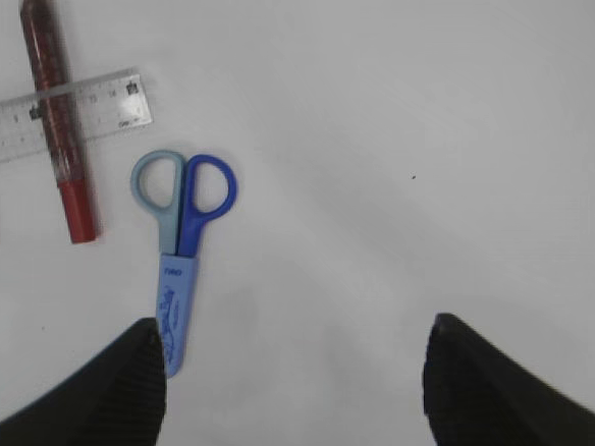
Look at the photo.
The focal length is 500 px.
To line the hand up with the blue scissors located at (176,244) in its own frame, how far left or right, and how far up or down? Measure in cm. Move 6 cm left and 4 cm down.
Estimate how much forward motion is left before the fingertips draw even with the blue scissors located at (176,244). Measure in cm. Close to 14 cm.
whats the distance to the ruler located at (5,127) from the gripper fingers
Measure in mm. I'd put it at 216 mm.
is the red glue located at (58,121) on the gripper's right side no
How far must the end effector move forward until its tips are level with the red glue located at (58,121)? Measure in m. Still 0.15 m.
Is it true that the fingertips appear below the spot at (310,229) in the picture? Yes.
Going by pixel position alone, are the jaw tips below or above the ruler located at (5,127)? In the picture, the jaw tips are below the ruler located at (5,127).
